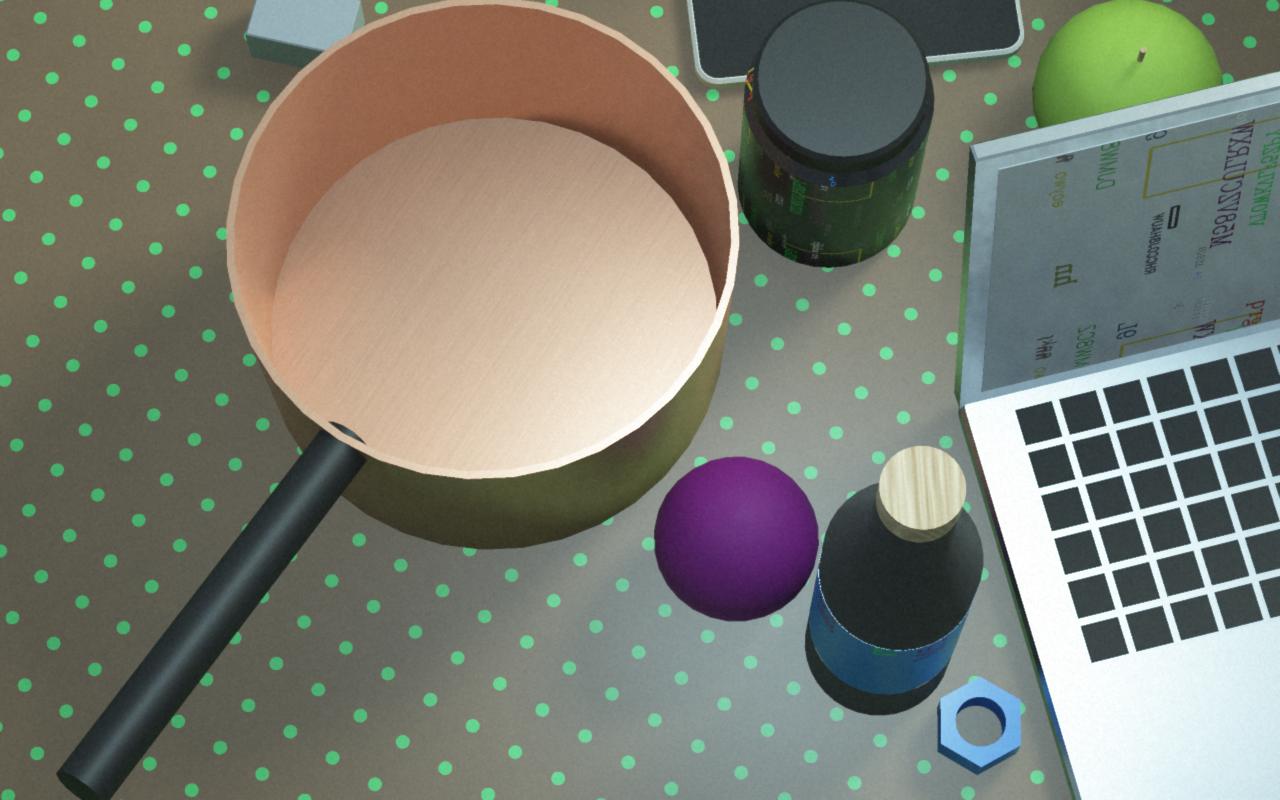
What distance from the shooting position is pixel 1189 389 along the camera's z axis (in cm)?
140.2

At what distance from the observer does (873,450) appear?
55.41 inches

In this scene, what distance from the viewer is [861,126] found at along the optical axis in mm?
1322

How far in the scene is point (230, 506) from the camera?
1.400 m

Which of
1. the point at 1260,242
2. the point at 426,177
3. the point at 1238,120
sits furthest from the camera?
the point at 426,177

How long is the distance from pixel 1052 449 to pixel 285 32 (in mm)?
370

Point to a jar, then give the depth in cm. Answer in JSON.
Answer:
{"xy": [834, 133], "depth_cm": 132.1}

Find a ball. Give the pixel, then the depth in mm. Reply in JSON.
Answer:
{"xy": [736, 539], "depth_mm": 1328}

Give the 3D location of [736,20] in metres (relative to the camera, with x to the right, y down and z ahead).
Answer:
(0.042, -0.164, 1.457)

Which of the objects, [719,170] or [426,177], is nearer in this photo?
[719,170]

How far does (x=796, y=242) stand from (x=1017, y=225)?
0.144 meters

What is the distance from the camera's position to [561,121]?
4.728 ft

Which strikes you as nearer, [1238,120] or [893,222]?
[1238,120]

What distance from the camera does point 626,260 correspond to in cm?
142.9

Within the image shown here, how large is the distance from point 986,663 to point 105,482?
0.372 metres

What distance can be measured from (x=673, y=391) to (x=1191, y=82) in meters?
0.264

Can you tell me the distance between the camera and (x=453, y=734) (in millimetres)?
1371

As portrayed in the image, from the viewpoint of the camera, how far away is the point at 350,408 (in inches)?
55.46

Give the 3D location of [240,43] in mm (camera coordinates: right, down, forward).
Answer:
(-173, -155, 1463)
